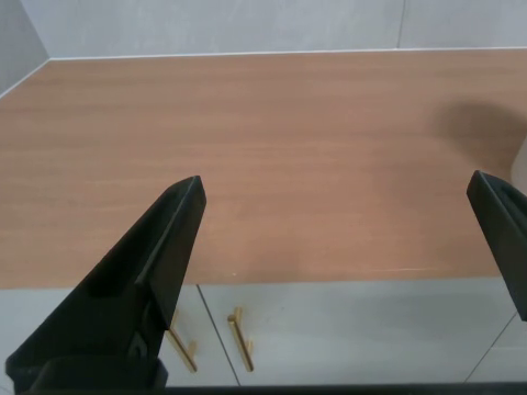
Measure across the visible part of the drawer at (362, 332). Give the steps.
True size ≈ 37.3 cm
Edges: (221, 336), (502, 329)
Size in pixels = sqrt((502 - 221)^2 + (336 - 329)^2) = 281 px
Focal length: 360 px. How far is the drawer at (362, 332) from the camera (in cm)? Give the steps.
Distance from the camera = focal length * true size / size in pixels = 360 * 37.3 / 281 = 47.8 cm
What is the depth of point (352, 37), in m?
0.765
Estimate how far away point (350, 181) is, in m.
0.452
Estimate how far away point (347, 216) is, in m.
0.409
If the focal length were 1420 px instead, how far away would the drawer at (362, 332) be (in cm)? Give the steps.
Distance from the camera = focal length * true size / size in pixels = 1420 * 37.3 / 281 = 188.5 cm
